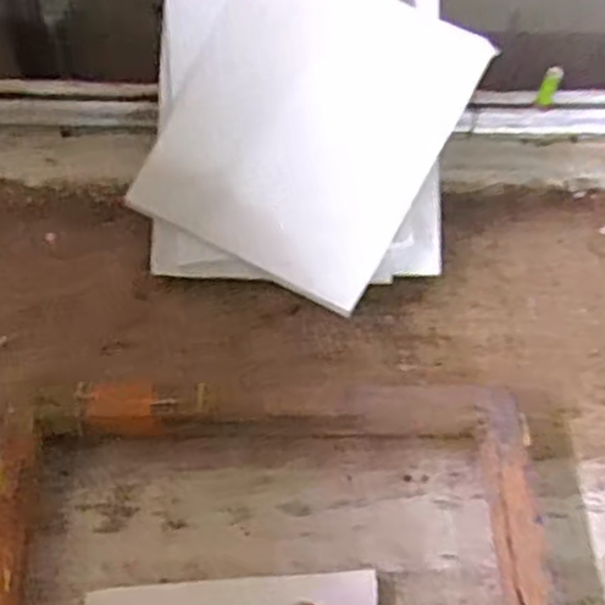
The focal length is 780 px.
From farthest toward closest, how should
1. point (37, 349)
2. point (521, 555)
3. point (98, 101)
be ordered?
point (98, 101), point (37, 349), point (521, 555)

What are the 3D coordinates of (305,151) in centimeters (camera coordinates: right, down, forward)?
(0.3, -13.3, 69.4)

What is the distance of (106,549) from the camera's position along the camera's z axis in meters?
0.58

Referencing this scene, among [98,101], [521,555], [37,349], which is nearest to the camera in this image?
[521,555]

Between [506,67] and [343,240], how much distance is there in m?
0.71

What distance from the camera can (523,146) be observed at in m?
0.81

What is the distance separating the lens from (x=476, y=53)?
26.48 inches

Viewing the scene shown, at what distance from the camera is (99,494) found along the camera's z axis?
596mm

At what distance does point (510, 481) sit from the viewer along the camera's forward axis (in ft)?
1.90

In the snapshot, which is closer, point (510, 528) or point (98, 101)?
point (510, 528)

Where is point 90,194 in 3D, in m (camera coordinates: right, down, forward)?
(-0.199, -0.102, 0.736)

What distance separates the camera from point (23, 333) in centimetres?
67.2

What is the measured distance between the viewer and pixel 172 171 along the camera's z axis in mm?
686

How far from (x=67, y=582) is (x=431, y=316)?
366 millimetres

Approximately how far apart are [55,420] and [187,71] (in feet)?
1.06

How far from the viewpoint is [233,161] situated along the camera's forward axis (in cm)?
69.2

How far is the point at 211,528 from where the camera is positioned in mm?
602

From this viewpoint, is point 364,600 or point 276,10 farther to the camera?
point 276,10

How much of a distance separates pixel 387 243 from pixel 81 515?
12.78 inches

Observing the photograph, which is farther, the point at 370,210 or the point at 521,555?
the point at 370,210

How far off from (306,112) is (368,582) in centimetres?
39.7

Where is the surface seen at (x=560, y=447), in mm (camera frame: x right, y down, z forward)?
(212, 119, 644)

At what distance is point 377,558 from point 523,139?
456 mm
